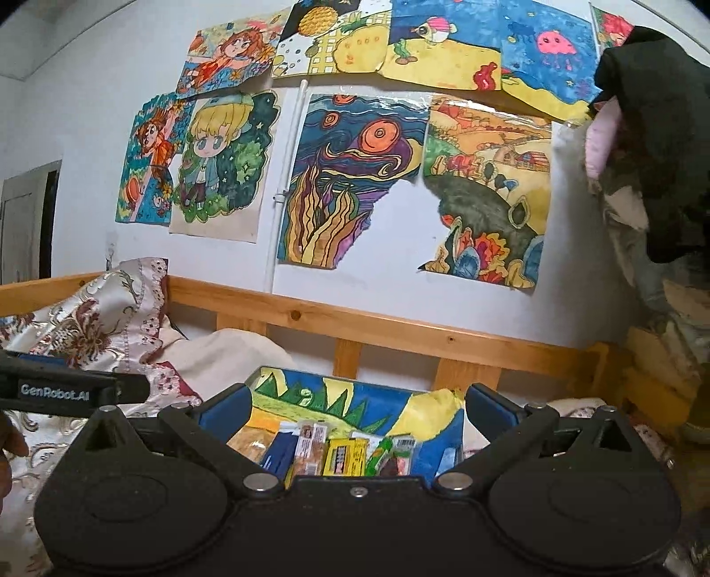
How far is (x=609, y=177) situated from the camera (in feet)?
1.219

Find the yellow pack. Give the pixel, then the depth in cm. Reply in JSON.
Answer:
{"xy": [344, 457], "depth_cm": 38.8}

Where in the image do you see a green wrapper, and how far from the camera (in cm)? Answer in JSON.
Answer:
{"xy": [382, 455], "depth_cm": 40.0}

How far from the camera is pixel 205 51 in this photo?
61.5 cm

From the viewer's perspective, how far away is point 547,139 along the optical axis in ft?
1.712

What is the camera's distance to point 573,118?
1.623 ft

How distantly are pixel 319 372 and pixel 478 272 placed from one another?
0.352 metres

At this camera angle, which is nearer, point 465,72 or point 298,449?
point 298,449

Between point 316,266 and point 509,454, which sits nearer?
point 509,454

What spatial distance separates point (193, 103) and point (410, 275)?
68.3cm

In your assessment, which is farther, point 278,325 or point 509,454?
point 278,325

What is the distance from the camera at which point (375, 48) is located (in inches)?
21.18

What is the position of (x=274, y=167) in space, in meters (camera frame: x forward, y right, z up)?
(0.629, -0.176, 0.288)

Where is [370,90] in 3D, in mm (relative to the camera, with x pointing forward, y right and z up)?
(573, 22, 439)

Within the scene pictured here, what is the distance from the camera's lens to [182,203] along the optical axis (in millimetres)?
679

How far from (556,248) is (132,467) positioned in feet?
2.216

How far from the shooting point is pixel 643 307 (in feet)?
1.695

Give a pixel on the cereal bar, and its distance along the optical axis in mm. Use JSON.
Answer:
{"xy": [309, 446], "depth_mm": 406}

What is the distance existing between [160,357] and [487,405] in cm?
56.9

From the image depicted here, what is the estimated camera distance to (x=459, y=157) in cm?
56.3
